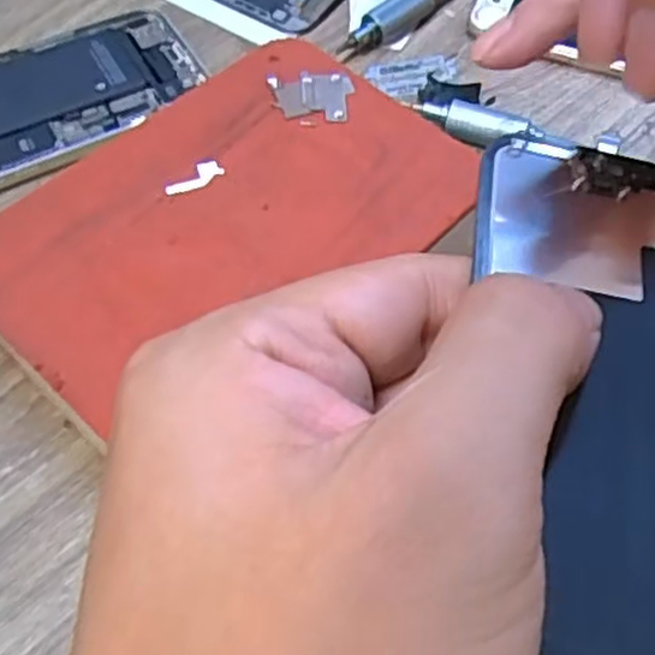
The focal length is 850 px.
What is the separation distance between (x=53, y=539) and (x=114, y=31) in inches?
9.19

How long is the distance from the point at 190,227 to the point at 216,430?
0.171 m

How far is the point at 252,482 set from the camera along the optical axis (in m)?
0.122

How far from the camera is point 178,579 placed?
0.117 metres

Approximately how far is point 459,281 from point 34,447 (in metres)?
0.183

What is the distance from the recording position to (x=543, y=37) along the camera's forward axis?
0.193 meters

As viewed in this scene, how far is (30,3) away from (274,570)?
381 mm

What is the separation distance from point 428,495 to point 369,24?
1.042ft

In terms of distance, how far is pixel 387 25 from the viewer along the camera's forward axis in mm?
387

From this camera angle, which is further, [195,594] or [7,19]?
[7,19]

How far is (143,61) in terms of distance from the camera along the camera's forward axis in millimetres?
382

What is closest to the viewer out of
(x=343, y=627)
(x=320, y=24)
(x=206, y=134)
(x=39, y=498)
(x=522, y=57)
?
(x=343, y=627)

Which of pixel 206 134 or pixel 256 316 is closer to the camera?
pixel 256 316

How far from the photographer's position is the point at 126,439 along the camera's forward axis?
0.135 meters

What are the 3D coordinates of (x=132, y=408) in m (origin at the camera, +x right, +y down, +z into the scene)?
(-0.030, 0.012, 0.138)

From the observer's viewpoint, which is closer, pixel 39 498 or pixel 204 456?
pixel 204 456

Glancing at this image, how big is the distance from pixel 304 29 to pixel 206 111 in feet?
0.343

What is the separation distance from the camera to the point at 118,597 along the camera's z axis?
0.398 feet

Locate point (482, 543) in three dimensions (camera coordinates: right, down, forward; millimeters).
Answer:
(20, 27, 109)

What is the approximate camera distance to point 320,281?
0.158m

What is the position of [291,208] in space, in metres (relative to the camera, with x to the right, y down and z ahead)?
(-0.012, -0.042, 0.295)

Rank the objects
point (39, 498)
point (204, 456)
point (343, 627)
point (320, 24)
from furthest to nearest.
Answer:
point (320, 24) → point (39, 498) → point (204, 456) → point (343, 627)

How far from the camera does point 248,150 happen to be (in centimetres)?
30.9
